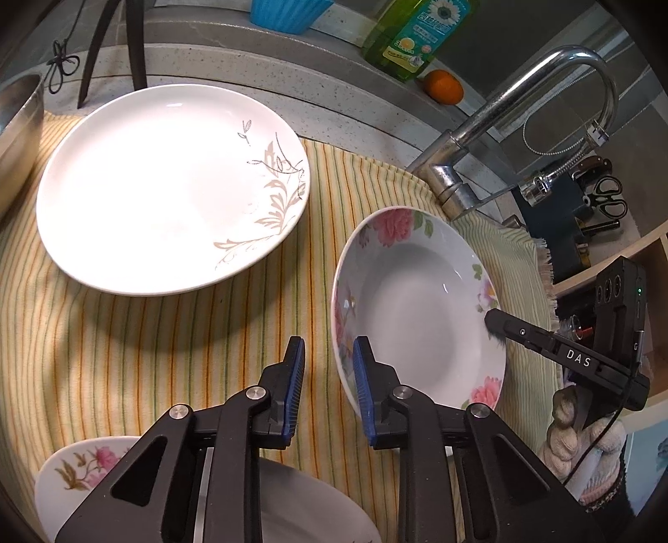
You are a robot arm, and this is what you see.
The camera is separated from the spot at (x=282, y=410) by 7cm.
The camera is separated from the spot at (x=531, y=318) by 30cm.
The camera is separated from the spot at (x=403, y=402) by 7cm.
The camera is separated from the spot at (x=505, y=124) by 43cm.
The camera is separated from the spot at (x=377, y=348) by 16cm.
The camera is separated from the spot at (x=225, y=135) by 17cm.
